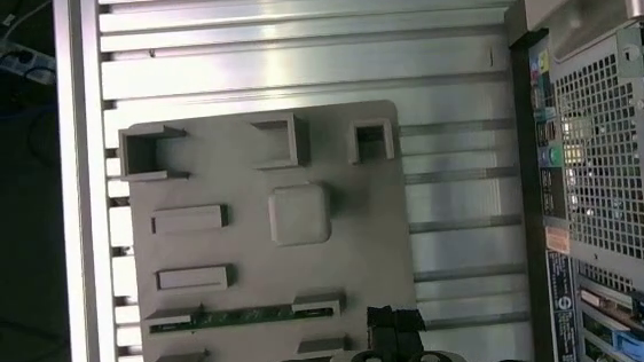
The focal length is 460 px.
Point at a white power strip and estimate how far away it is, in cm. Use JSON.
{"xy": [18, 60], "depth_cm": 116.8}
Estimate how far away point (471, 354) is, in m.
0.365
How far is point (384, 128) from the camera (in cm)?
32.9
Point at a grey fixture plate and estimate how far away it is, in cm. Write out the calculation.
Position in the image: (362, 262)
Opposite edges: (136, 255), (407, 229)
Size in pixels = sqrt((407 - 136)**2 + (255 - 229)**2) = 272 px
Physical size ~ 21.6 cm
Distance from the camera = focal length * physical size / size in pixels = 460 * 21.6 / 272 = 36.5 cm
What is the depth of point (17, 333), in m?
1.165
